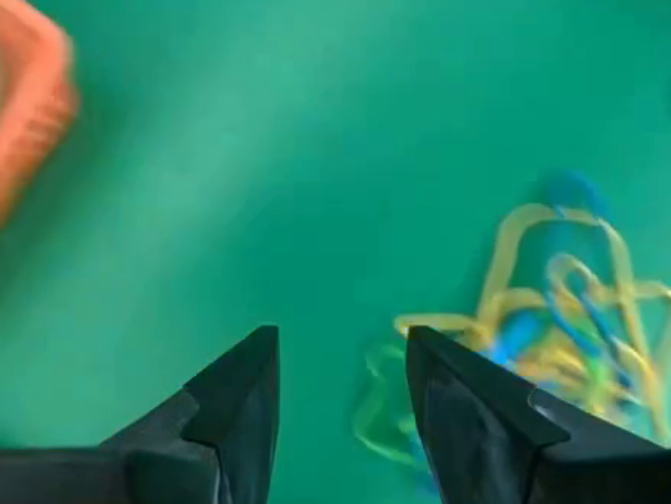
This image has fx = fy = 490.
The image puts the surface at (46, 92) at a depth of 5.7 inches.
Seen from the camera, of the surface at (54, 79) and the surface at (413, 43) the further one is the surface at (413, 43).
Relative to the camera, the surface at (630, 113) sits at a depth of 9.2 inches.
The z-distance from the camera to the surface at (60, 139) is 7.6 inches.
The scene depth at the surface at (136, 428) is 2.4 inches.
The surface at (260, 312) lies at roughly 8.4 inches from the camera.
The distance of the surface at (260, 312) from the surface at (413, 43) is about 5.2 inches.
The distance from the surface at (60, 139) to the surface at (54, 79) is 2.2 inches.
